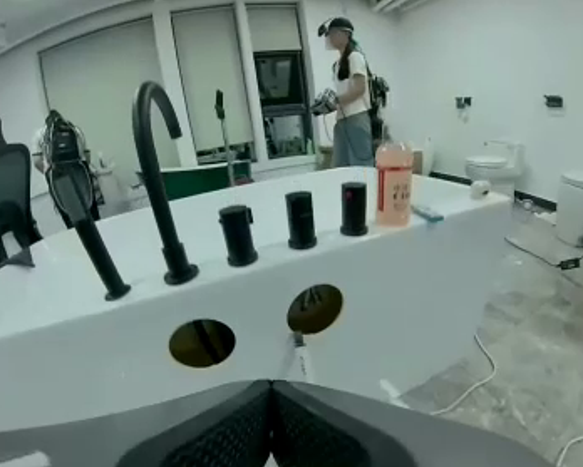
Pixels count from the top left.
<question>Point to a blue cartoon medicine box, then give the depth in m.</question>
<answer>I don't see any blue cartoon medicine box in this image.</answer>
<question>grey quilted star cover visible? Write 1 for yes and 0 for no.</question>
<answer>0</answer>
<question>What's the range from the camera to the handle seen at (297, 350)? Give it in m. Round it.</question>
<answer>Along the camera's viewing axis, the handle seen at (297, 350) is 0.4 m out.</answer>
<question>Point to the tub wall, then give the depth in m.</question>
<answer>(72, 337), 0.3 m</answer>
